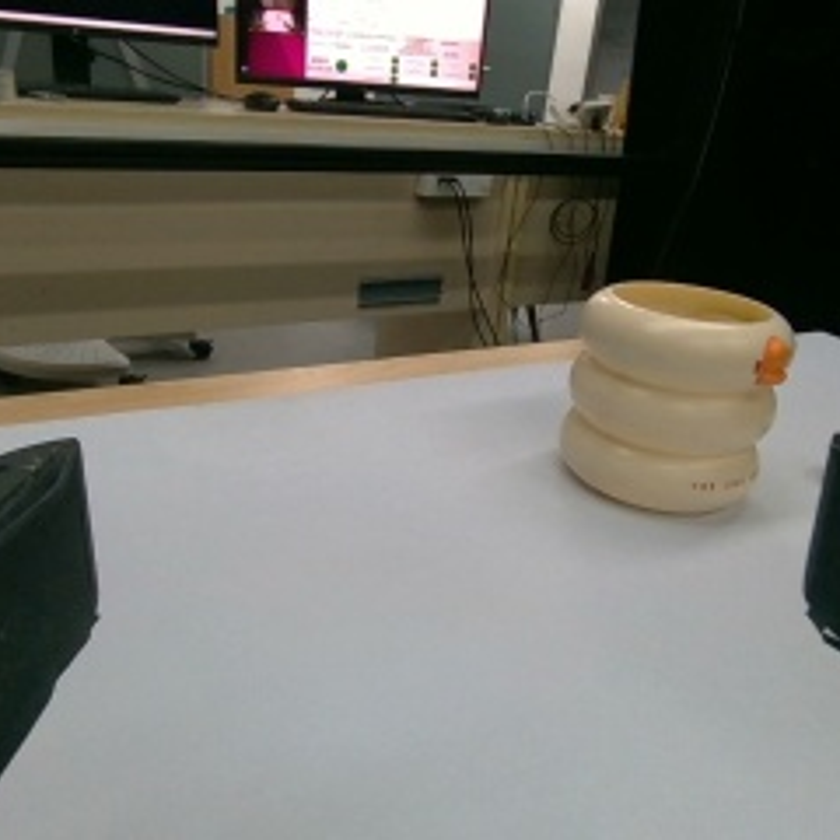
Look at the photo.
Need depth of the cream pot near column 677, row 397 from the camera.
0.356 metres.

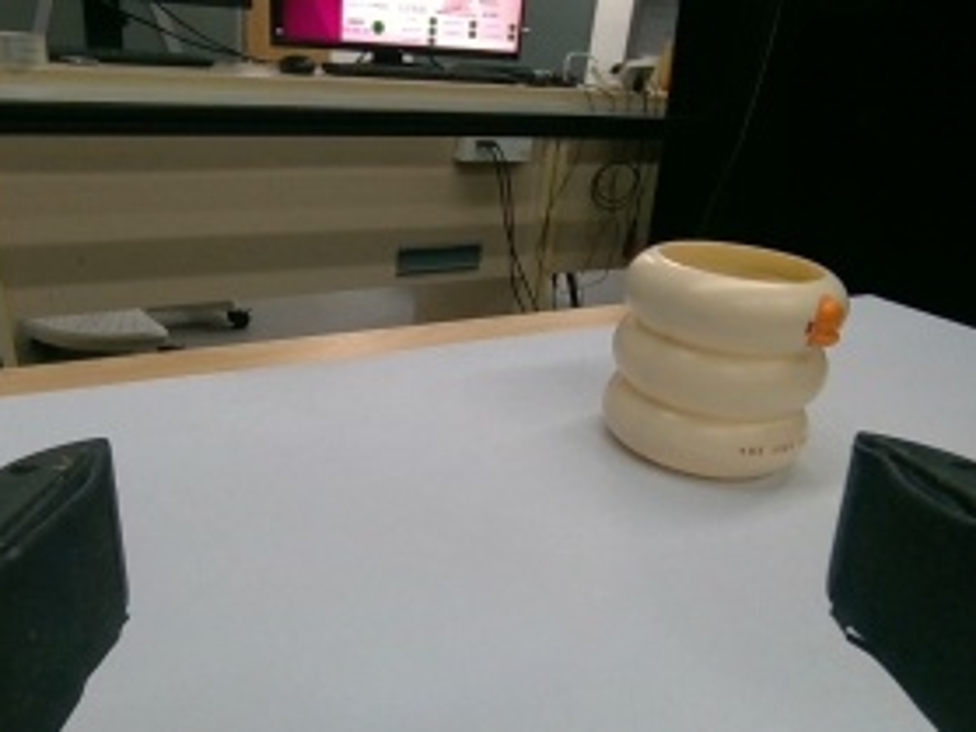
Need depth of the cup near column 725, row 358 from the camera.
0.345 metres.

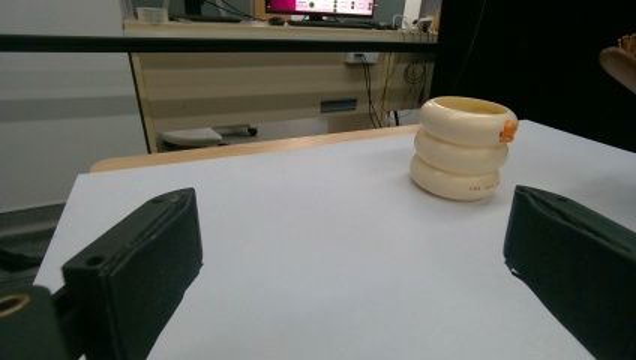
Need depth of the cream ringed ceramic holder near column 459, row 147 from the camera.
0.339 metres.

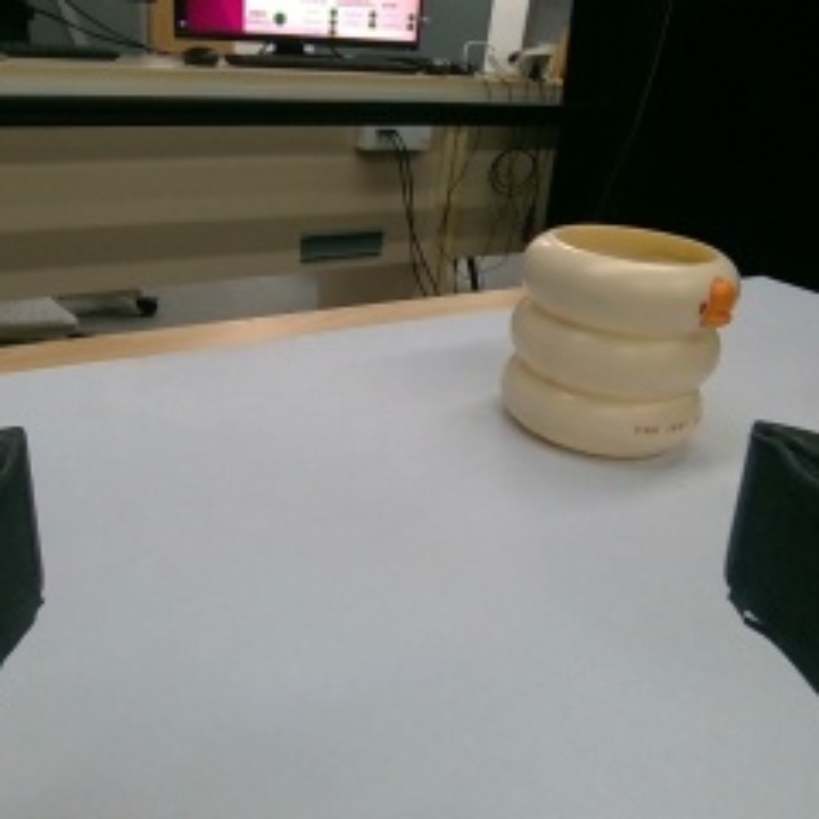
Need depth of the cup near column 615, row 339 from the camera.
0.344 metres.

